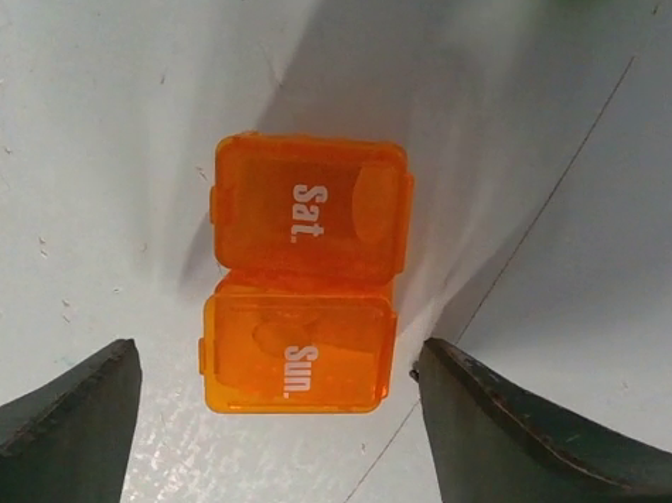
Q1. How broad is the orange box located at (x=309, y=194) (centimeters)? Round it. Return JSON.
A1. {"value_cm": 3}

Q2. How far does the orange box located at (x=309, y=194) lie from the point of view of this shot (centimeters)? Round it. Return JSON.
A2. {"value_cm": 12}

Q3. From end to end, how long is the orange box located at (x=309, y=194) (centimeters)? Round it. Return JSON.
A3. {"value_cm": 6}

